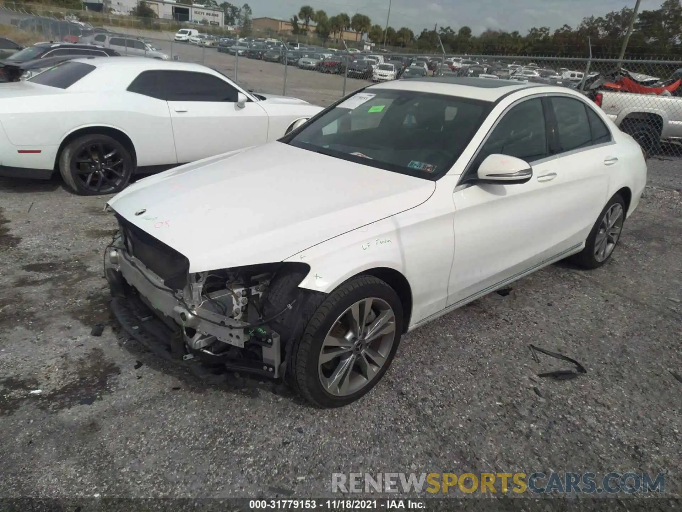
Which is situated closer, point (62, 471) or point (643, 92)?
point (62, 471)

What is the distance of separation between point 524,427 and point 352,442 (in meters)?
0.99

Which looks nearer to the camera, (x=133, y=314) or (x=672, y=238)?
(x=133, y=314)

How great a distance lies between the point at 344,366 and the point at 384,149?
156 centimetres

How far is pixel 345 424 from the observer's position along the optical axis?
8.92 ft

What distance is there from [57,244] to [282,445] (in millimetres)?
3451

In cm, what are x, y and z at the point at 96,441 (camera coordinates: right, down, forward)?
(-122, 92, 248)

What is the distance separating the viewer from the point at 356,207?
2.73 m

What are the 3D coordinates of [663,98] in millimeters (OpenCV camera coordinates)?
(6663, -3256, 10273)

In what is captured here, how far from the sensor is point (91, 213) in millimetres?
5605

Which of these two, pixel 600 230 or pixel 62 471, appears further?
pixel 600 230

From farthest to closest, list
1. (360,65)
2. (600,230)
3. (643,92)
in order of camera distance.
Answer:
(360,65) > (643,92) > (600,230)

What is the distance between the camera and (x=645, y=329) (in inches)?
155

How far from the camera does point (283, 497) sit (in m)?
2.26

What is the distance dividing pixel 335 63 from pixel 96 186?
20.1m

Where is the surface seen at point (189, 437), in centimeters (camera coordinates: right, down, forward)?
(-77, 93, 254)

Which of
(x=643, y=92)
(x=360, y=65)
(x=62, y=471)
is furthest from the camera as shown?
(x=360, y=65)

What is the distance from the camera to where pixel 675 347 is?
3.72 meters

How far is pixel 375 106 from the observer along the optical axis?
3.97 metres

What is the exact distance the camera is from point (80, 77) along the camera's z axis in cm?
611

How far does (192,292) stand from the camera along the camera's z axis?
8.10 ft

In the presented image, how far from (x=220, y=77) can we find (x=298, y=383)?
5743 millimetres

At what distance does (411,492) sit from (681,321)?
10.2 ft
